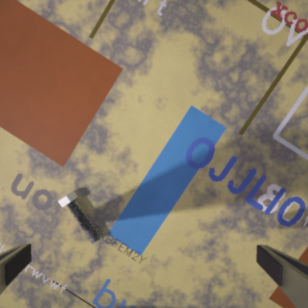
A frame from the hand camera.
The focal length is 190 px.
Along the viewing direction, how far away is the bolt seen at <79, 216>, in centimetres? 10.5cm.
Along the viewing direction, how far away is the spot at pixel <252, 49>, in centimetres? 10.6cm.
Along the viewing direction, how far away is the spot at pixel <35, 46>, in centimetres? 10.5cm.
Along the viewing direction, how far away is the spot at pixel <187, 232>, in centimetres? 11.3cm.
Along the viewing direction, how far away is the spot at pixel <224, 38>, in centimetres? 10.6cm.
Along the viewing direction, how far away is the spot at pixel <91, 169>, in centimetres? 11.0cm.
